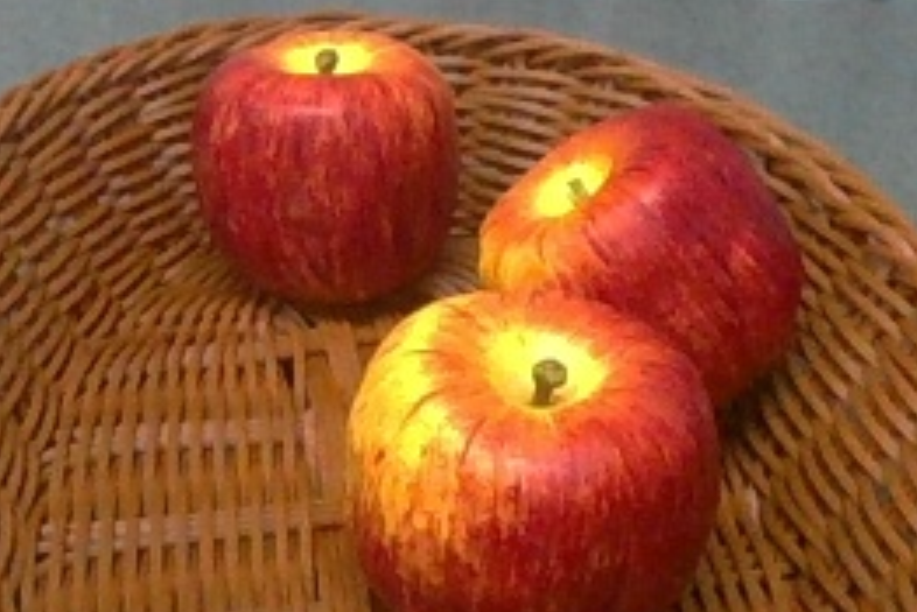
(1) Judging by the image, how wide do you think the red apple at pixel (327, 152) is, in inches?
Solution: 2.6in.
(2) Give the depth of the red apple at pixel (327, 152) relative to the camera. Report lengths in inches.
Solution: 13.4in.
